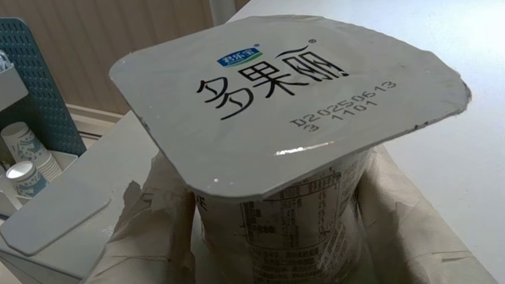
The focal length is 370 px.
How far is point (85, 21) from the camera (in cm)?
90.3
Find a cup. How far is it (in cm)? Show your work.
Pixel: (30, 181)
Edge pixels: (15, 187), (36, 170)
Apparent size = sqrt((36 - 15)**2 + (187 - 170)**2) = 27 px
Real size ~ 5.3 cm
Depth = focal length * real size / apparent size = 370 * 5.3 / 27 = 72.6 cm
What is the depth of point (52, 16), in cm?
95.2
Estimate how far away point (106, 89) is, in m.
1.047
